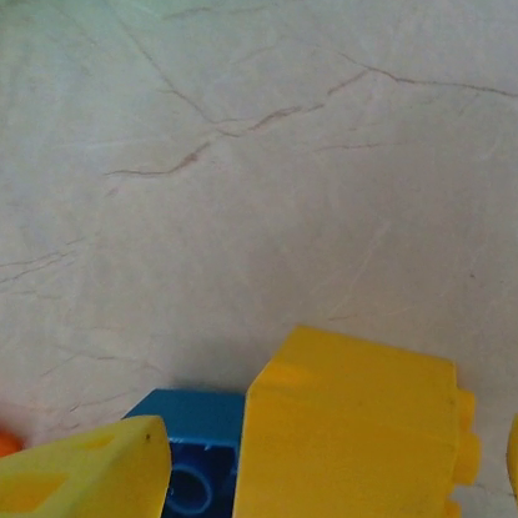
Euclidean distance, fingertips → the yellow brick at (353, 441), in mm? 7 millimetres
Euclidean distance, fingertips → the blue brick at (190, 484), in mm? 43 millimetres
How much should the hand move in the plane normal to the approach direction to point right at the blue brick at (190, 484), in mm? left: 33 millimetres, down: 25 millimetres
